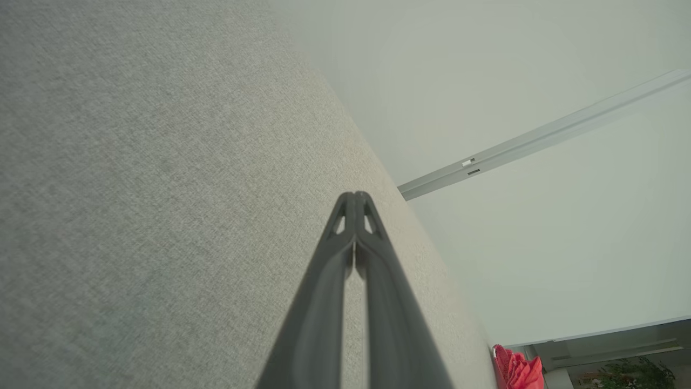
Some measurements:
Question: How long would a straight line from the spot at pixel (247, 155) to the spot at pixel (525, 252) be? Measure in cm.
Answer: 104.2

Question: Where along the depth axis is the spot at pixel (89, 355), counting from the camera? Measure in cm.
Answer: 10.2

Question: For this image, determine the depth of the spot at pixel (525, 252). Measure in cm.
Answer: 91.3

